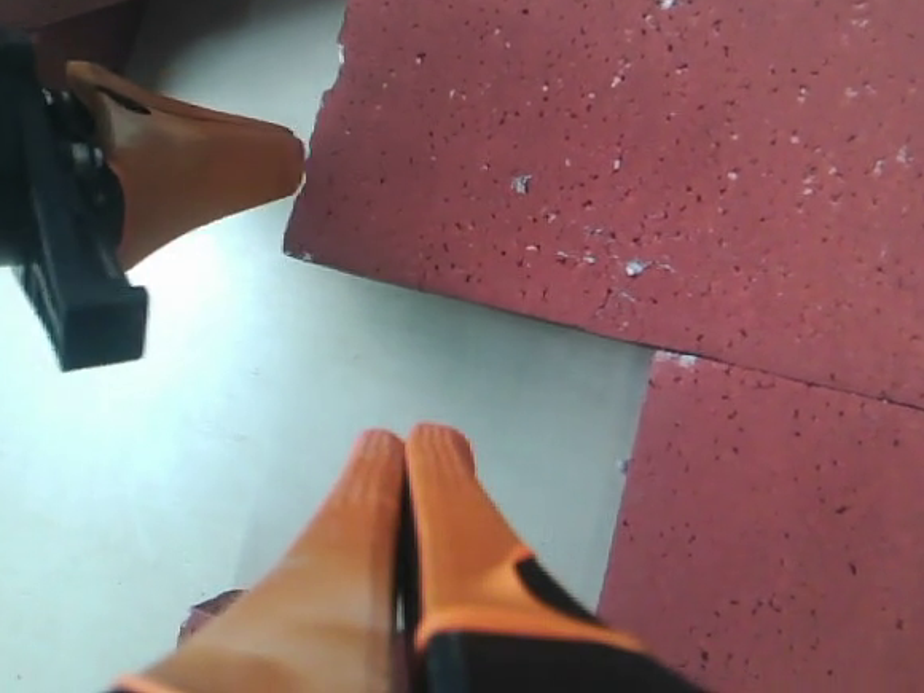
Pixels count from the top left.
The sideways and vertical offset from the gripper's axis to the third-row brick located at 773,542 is 94 millimeters to the right and 62 millimeters down.
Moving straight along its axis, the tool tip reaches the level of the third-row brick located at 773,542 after 64 millimeters.
